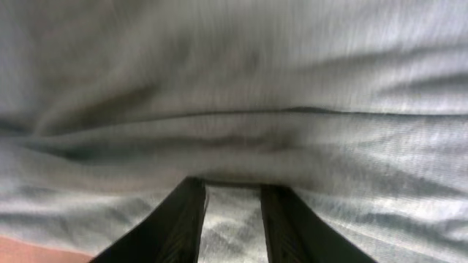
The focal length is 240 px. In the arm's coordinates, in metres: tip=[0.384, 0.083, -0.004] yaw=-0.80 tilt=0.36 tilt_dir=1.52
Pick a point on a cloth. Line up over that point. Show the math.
Cloth: at (297, 93)
Where the gripper would land: (236, 206)
Offset right in the picture ≈ 0.023 m
Offset up in the picture ≈ 0.049 m
Picture right, in the arm's axes = (cos(yaw), sin(yaw)) = (cos(-0.80), sin(-0.80)) = (0.697, -0.717)
Picture up, in the arm's axes = (-sin(yaw), cos(yaw)) = (0.717, 0.697)
Move = offset right · picture right + offset up · picture up = 0.023 · (0.697, -0.717) + 0.049 · (0.717, 0.697) = (0.051, 0.018) m
New position = tip + move = (0.384, 0.083) + (0.051, 0.018) = (0.435, 0.101) m
Distance to move = √(0.051² + 0.018²) = 0.054 m
Already lined up (within 0.02 m)? 0.054 ≥ 0.02, so no
